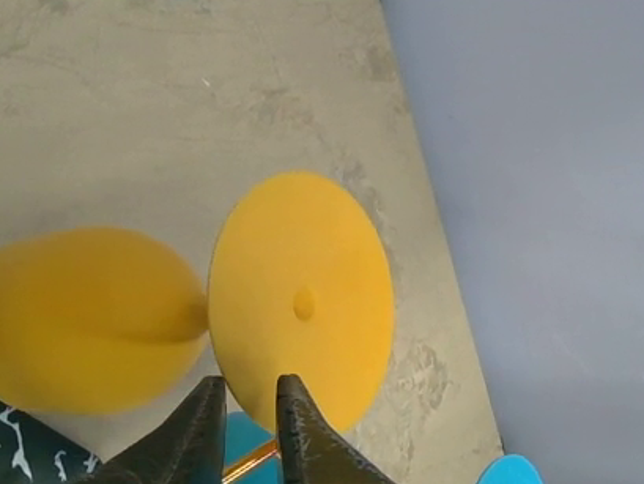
How much distance separates the camera from the spot at pixel (310, 103)? (Unit: inches) Roughly is fine.

25 inches.

Say whether the spot at pixel (573, 158) sits closer to the lens than the spot at pixel (218, 189) does. Reply YES or NO.

NO.

What's the range from the camera to the spot at pixel (337, 3)? (Unit: inches) Roughly is fine.

27 inches.

I want to know how far the spot at pixel (573, 158) is from the spot at pixel (218, 189). (Unit: inches) Roughly is fine.

16 inches.

Check whether the distance from the camera to the spot at pixel (16, 74) is below 30 inches. Reply YES or NO.

YES.

From where this photo was taken, how far away is the spot at pixel (136, 320)? (Unit: inches) Roughly is fine.

8 inches.

Tell me if the spot at pixel (229, 265) is nearer to the camera than 10 inches. Reply YES or NO.

YES.

